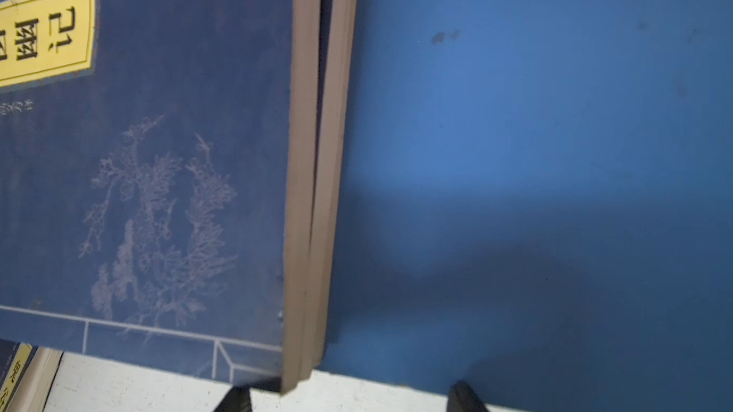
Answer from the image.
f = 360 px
Which horizontal direction in the frame leads the cover near x=98, y=234 to the blue board near x=598, y=247?
Answer: Right.
Does the yellow label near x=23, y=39 appear to the left or to the right of the blue board near x=598, y=247 in the frame?
Answer: Left.
Would a 200 mm forward shift leave the gripper's fingertips short of the yellow label?
Answer: No.
If someone slid the yellow label over to the cover near x=98, y=234, would it travel up or down in the frame?
Answer: Down.
Going by the picture alone, is the yellow label up or down from the blue board near x=598, y=247? One word.
Answer: Up.
